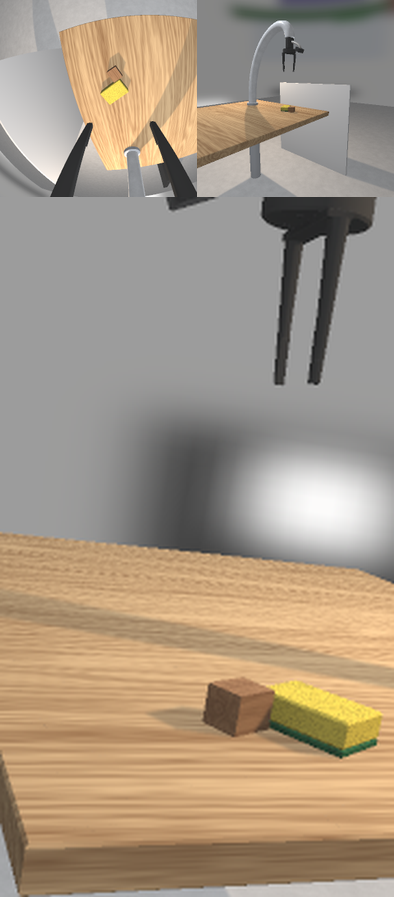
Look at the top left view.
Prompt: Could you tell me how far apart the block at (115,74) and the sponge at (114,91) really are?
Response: About 6.2 cm.

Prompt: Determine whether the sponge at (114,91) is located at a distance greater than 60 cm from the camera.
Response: Nope.

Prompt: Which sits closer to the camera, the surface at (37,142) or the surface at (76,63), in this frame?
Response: The surface at (76,63).

